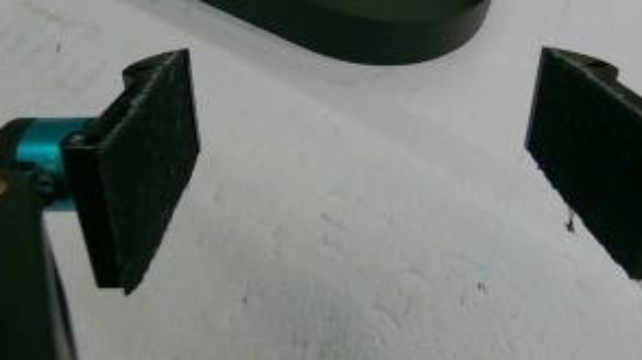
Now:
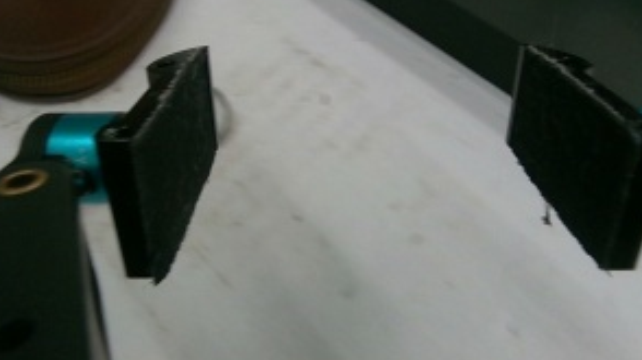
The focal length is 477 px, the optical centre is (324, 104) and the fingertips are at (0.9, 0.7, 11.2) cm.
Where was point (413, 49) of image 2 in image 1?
out of view
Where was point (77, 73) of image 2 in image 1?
out of view
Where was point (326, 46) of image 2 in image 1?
[64, 3]
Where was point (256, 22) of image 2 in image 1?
out of view
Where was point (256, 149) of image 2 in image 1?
out of view
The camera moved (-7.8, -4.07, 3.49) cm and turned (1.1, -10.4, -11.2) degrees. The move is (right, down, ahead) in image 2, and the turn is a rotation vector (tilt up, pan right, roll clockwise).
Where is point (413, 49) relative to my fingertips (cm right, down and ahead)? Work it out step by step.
Same point in image 1: out of view, so can't triangulate
Depth ≈ 23.6 cm
Right of the camera = (x - centre x) * depth / focal length = (413 - 324) * 23.6 / 477 = 4.4 cm
Down from the camera = (y - centre y) * depth / focal length = (49 - 104) * 23.6 / 477 = -2.7 cm
Offset = (right, down, depth) - fingertips = (4.4, -2.7, 23.6) - (0.9, 0.7, 11.2) = (3.5, -3.4, 12.4) cm
If I closed now, would that point be between the fingertips? no
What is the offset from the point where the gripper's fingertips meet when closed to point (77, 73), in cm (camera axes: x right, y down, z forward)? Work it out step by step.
Same point in image 1: out of view, so can't triangulate
Depth ≈ 19.1 cm
Right of the camera = (x - centre x) * depth / focal length = (77 - 324) * 19.1 / 477 = -9.9 cm
Down from the camera = (y - centre y) * depth / focal length = (73 - 104) * 19.1 / 477 = -1.2 cm
Offset = (right, down, depth) - fingertips = (-9.9, -1.2, 19.1) - (0.9, 0.7, 11.2) = (-10.8, -1.9, 7.9) cm
If I closed now, would that point be between the fingertips? no
